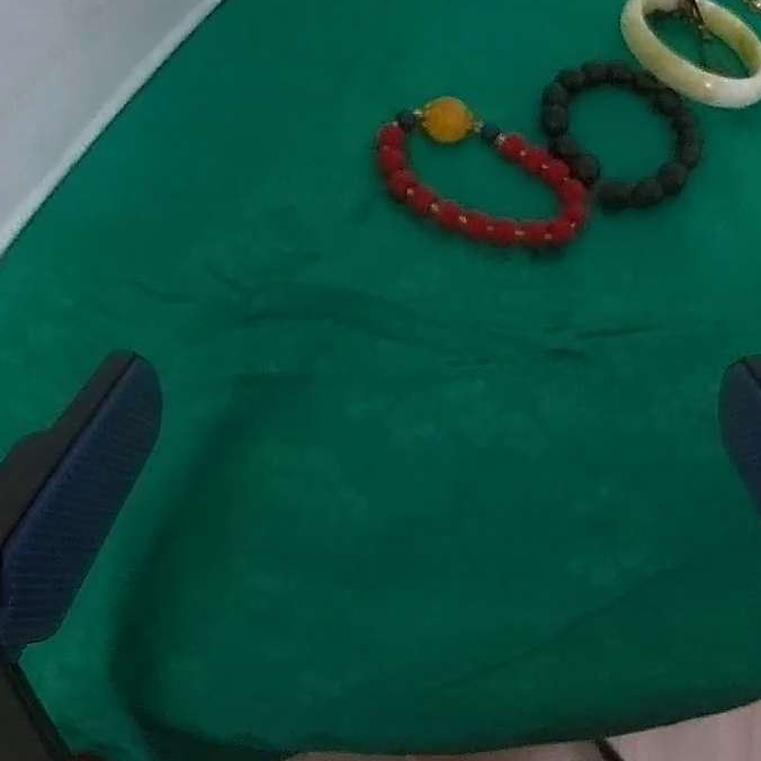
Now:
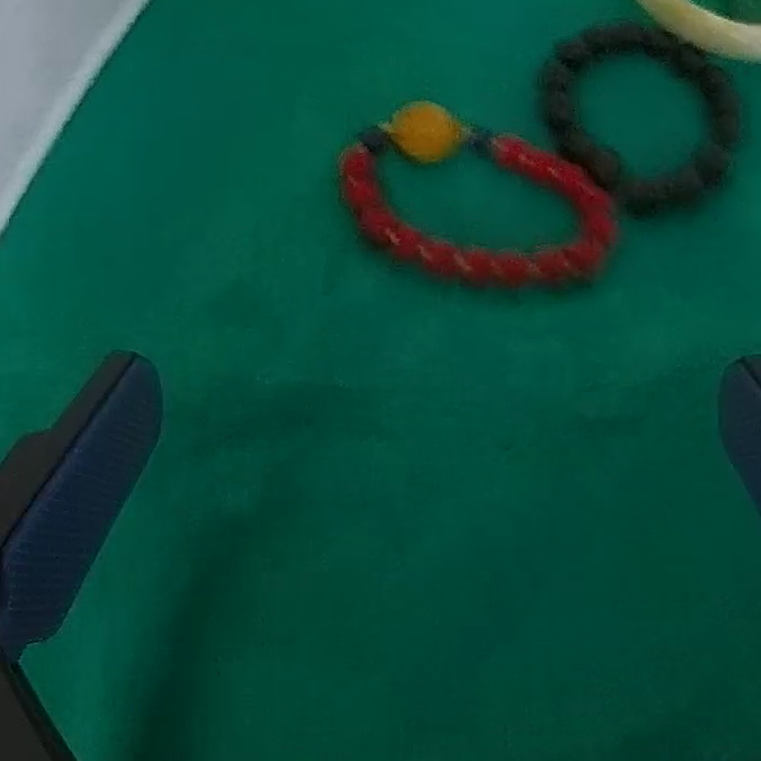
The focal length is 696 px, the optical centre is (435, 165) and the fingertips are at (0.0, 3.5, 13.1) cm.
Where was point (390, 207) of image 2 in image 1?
[412, 171]
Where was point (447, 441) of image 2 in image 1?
[436, 349]
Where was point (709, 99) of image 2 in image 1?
[677, 131]
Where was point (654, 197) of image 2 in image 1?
[623, 197]
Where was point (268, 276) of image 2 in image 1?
[308, 206]
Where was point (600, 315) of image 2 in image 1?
[568, 276]
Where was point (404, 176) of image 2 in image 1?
[426, 150]
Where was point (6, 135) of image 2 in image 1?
[91, 90]
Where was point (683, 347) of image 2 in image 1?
[632, 310]
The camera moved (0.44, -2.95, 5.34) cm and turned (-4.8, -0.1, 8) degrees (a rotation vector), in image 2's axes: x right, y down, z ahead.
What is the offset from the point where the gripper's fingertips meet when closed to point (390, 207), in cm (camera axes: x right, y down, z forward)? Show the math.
In image 1: (412, 171)
Lens distortion: small
Corrected for the turn = (412, 171) rotated by (4.8, 0.1, -8) degrees = (410, 116)
Disparity in y = 116 − 207 = -91 px
Pixels from centre = 116 − 165 = -49 px
Depth = (focal length × move down − pixels from centre × move ahead) ÷ disparity = (696 × (-2.95) − (-49) × 5.34) ÷ (-91) = (-2053.2 − (-261.66)) ÷ (-91) = -1791.54 ÷ (-91) = 19.7 cm
Right of the camera = (x − centre x) × depth ÷ focal length = (390 − 435) × 19.7 ÷ 696 = -1.3 cm
Down from the camera = (y − centre y) × depth ÷ focal length = (207 − 165) × 19.7 ÷ 696 = 1.2 cm
From the fingertips = (right, down, depth) − fingertips = (-1.3, 1.2, 19.7) − (0.0, 3.5, 13.1) = (-1.3, -2.3, 6.6) cm
Is that point where the fingertips would close? no
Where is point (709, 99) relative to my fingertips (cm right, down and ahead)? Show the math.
In image 1: (677, 131)
Lens distortion: significant, but it mostly cancels in the depth
Corrected for the turn = (677, 131) rotated by (4.8, 0.1, -8) degrees = (669, 38)
Disparity in y = 38 − 99 = -61 px
Pixels from centre = 38 − 165 = -127 px
Depth = (focal length × move down − pixels from centre × move ahead) ÷ disparity = (696 × (-2.95) − (-127) × 5.34) ÷ (-61) = (-2053.2 − (-678.18)) ÷ (-61) = -1375.02 ÷ (-61) = 22.5 cm
Right of the camera ≈ 9.4 cm
Down from the camera ≈ -2.3 cm
From the fingertips = (right, down, depth) − fingertips = (9.4, -2.3, 22.5) − (0.0, 3.5, 13.1) = (9.4, -5.8, 9.4) cm
Is that point where the fingertips would close? no
